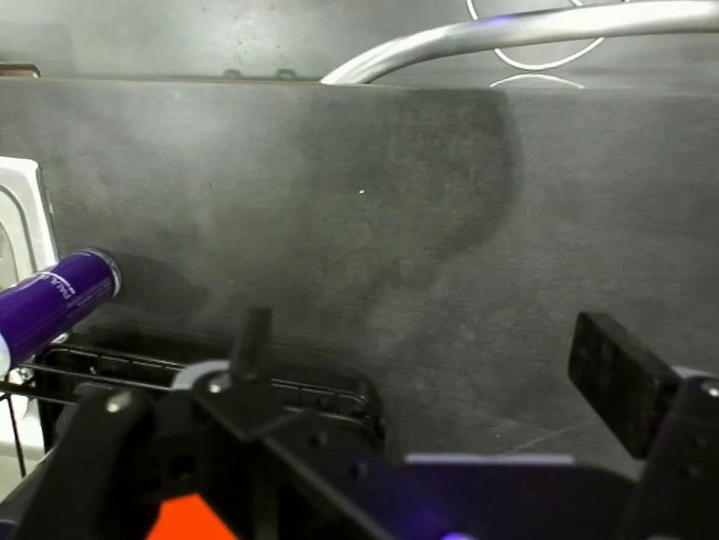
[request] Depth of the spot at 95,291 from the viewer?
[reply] 41.4cm.
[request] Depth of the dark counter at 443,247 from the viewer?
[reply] 39.9cm.
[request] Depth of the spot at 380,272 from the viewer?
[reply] 41.3cm.
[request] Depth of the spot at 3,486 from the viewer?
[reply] 61.2cm.
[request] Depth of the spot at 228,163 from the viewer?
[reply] 40.1cm.
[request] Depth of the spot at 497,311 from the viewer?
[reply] 40.9cm.
